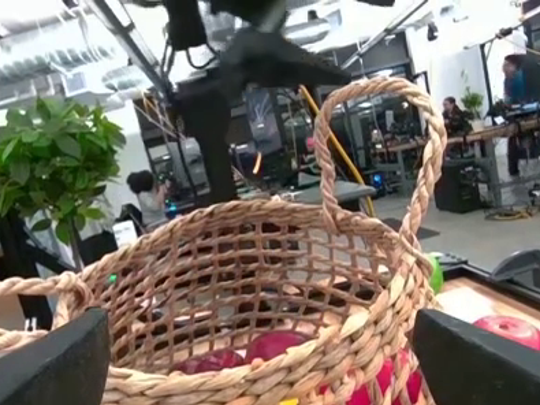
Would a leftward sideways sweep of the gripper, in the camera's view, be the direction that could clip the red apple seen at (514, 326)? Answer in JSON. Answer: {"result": "no"}
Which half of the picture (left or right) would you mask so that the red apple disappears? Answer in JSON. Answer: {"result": "right"}
